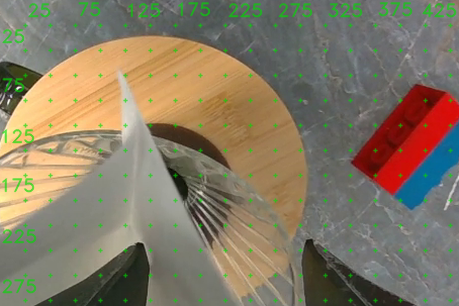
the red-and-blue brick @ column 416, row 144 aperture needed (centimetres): 6.4
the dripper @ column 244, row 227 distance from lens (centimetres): 17.3
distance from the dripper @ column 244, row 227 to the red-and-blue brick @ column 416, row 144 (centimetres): 13.9
